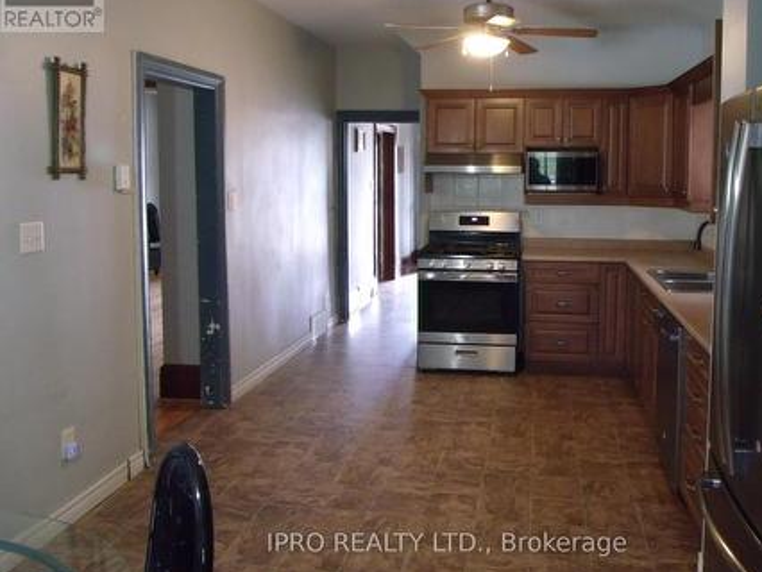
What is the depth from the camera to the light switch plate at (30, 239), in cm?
272.5
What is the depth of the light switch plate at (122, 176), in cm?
329.9
